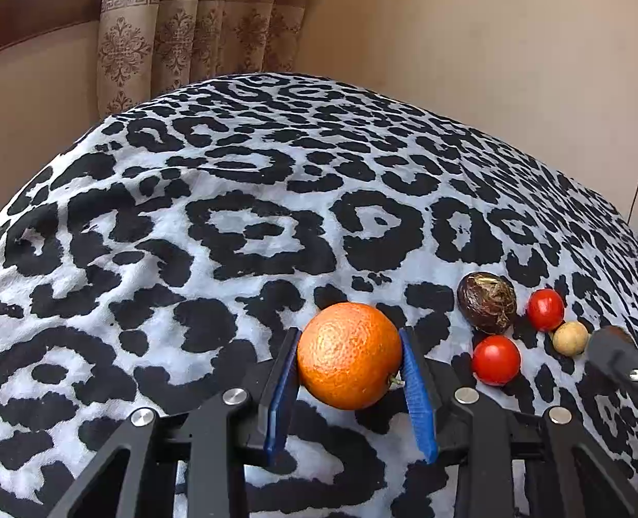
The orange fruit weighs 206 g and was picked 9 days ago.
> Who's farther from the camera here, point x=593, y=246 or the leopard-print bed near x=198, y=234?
point x=593, y=246
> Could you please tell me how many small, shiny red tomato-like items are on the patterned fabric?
There are two small, shiny red tomato-like items on the fabric.
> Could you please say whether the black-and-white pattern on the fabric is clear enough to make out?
Yes, the pattern on the fabric is clear enough to make out.
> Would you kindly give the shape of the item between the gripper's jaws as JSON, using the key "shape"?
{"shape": "round"}
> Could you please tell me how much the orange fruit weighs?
The orange fruit weighs 206 g.
